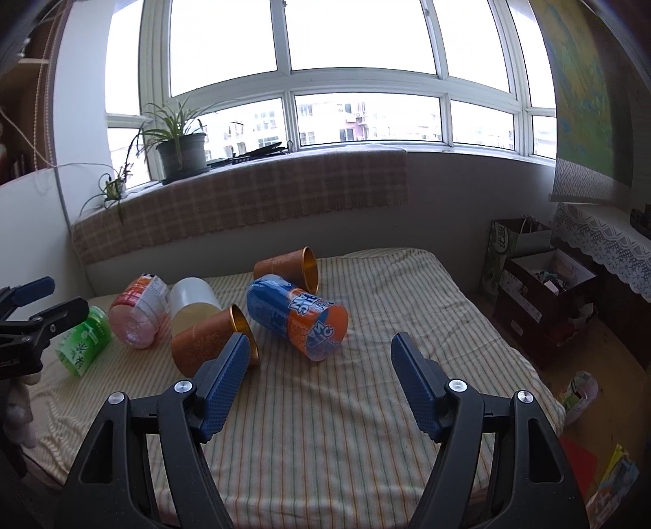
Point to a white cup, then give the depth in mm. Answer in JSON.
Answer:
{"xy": [191, 301], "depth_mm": 262}

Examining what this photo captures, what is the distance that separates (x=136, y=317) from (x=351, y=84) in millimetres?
1305

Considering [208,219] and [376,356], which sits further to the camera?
[208,219]

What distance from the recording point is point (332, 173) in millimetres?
502

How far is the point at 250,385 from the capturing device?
0.783 feet

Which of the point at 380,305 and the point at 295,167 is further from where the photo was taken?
the point at 295,167

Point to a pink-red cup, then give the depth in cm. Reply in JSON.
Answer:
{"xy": [140, 311], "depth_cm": 26.6}

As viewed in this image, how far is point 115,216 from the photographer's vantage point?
0.464 metres

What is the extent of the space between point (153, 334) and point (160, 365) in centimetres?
4.6

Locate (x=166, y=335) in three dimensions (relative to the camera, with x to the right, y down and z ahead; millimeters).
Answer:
(-232, 96, 317)

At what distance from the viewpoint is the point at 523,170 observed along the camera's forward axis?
53.8 centimetres

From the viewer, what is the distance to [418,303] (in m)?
0.323

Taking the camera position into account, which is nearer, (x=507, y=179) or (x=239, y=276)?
(x=239, y=276)

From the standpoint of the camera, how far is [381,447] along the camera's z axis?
0.541 feet

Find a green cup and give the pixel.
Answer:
(84,342)

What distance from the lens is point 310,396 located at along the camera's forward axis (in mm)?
222

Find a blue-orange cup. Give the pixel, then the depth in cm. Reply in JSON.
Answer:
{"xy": [301, 318], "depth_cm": 24.4}

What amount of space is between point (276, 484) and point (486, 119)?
6.224 feet

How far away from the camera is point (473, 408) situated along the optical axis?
0.058 metres

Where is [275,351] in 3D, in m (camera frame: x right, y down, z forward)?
(-0.053, 0.094, 0.279)

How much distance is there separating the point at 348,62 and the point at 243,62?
54.5 centimetres
